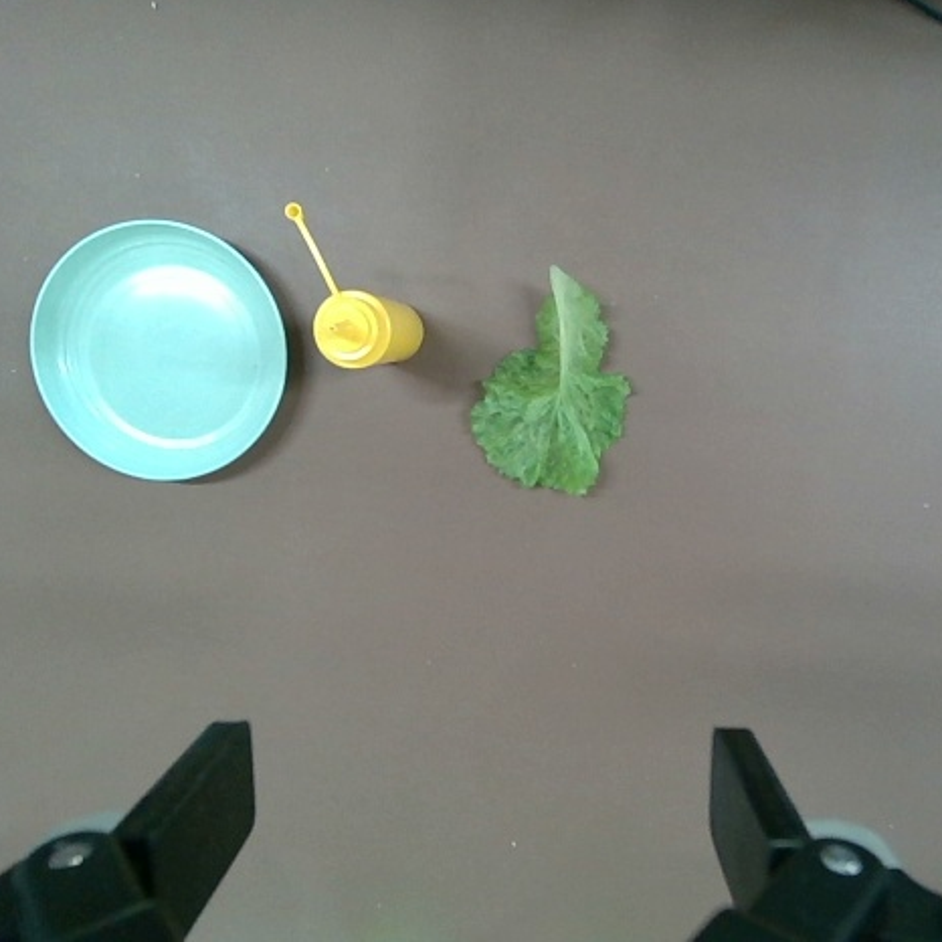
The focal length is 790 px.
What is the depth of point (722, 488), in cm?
63.1
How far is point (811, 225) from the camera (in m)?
0.603
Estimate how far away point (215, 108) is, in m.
0.595
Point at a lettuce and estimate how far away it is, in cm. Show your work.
Pixel: (552, 397)
Endpoints: (511, 479), (605, 323)
Span in the image = √((605 − 511)² + (479 − 323)²) = 182 px
True span ≈ 14.2 cm
Distance = focal length × true span / span in the image = 790 × 14.2 / 182 = 61.6 cm
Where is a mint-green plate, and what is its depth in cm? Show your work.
Pixel: (158, 346)
Endpoints: (159, 221), (159, 480)
Span in the image = 480 − 221 = 259 px
True span ≈ 19.8 cm
Distance = focal length × true span / span in the image = 790 × 19.8 / 259 = 60.4 cm
